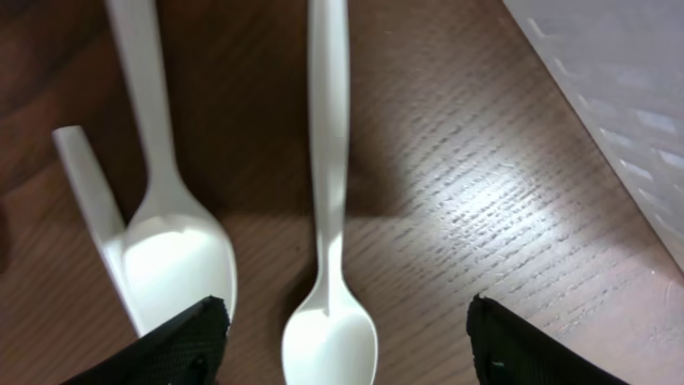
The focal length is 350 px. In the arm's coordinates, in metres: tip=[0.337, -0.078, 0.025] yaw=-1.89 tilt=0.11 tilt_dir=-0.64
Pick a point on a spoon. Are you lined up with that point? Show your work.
Spoon: pixel (331, 335)
Spot straight below the gripper: (339, 255)
Gap right in the image ~ -0.003 m
Gap up in the image ~ -0.033 m
Image right, in the arm's axes = (cos(yaw), sin(yaw)) = (cos(-1.89), sin(-1.89)) = (-0.314, -0.949)
Image up, in the arm's axes = (-sin(yaw), cos(yaw)) = (0.949, -0.314)
Move = gap right * image right + gap up * image up = -0.003 * (-0.314, -0.949) + (-0.033) * (0.949, -0.314) = (-0.030, 0.013) m
Target = tip + move = (0.337, -0.078) + (-0.030, 0.013) = (0.307, -0.065) m
Length of the move = sqrt((-0.030)**2 + 0.013**2) = 0.033 m
Lined up (within 0.02 m)? 0.033 >= 0.02, so no
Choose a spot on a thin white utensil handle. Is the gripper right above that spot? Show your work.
Thin white utensil handle: pixel (328, 35)
Spot straight below the gripper: (339, 255)
Gap right in the image ~ -0.004 m
Gap up in the image ~ 0.072 m
Image right, in the arm's axes = (cos(yaw), sin(yaw)) = (cos(-1.89), sin(-1.89)) = (-0.314, -0.949)
Image up, in the arm's axes = (-sin(yaw), cos(yaw)) = (0.949, -0.314)
Move = gap right * image right + gap up * image up = -0.004 * (-0.314, -0.949) + 0.072 * (0.949, -0.314) = (0.070, -0.019) m
Target = tip + move = (0.337, -0.078) + (0.070, -0.019) = (0.407, -0.097) m
Length of the move = sqrt(0.070**2 + (-0.019)**2) = 0.073 m
Lined up (within 0.02 m)? 0.073 >= 0.02, so no
